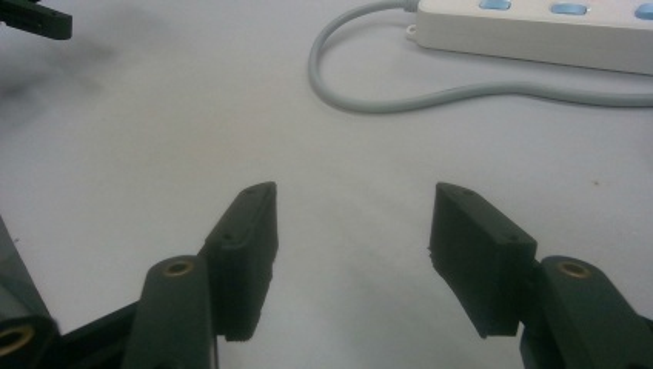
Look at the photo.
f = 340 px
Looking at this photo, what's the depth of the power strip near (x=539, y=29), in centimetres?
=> 20.2 cm
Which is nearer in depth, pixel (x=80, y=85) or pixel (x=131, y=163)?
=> Pixel (x=131, y=163)
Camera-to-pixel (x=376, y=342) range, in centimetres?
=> 13.5 cm
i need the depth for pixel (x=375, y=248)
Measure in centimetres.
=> 15.9 cm
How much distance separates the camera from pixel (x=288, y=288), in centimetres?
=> 15.4 cm
